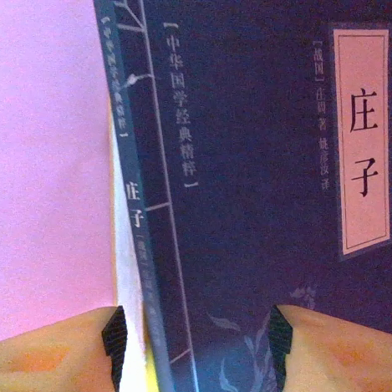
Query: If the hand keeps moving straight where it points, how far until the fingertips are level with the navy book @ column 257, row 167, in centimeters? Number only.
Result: 3.7
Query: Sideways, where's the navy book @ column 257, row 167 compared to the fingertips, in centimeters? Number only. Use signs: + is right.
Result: 2.0
